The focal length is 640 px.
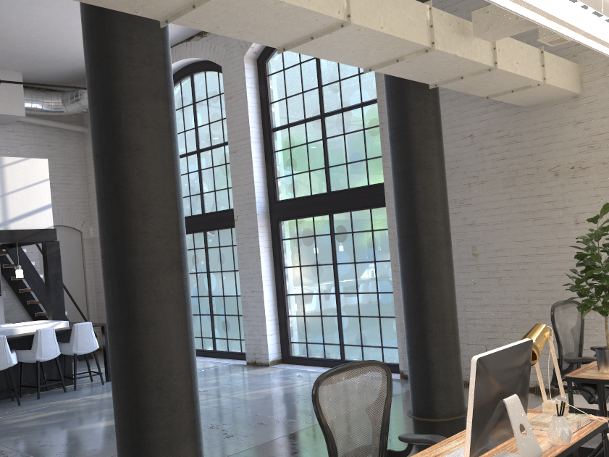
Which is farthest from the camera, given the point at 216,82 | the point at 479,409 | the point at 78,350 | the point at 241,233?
the point at 216,82

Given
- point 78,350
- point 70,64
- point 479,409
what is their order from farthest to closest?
point 70,64 > point 78,350 > point 479,409

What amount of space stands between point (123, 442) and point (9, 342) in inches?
239

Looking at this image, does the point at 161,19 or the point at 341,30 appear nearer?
the point at 161,19

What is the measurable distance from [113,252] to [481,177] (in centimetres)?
455

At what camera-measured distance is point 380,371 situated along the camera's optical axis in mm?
3372

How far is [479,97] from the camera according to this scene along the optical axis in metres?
7.11

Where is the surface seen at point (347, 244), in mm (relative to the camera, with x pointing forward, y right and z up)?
(8969, 609, -224)

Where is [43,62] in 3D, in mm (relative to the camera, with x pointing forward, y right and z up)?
(11637, -4604, 2926)

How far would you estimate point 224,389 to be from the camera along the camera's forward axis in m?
8.31

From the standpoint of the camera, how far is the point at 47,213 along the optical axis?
10.2 metres

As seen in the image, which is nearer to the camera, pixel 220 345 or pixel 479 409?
pixel 479 409

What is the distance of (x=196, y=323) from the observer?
11.6 metres

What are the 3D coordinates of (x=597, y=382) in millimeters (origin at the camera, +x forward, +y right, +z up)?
(3866, 1807, -945)

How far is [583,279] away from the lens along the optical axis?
3977 mm

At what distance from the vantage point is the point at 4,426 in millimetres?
7327

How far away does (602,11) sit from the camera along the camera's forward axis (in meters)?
2.36

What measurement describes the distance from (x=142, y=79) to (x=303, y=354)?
21.2ft

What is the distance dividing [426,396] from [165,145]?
354 centimetres

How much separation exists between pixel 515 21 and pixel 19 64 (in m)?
9.83

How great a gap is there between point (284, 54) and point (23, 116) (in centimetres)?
544

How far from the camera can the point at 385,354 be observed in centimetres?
855

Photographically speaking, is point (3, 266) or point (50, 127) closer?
point (3, 266)
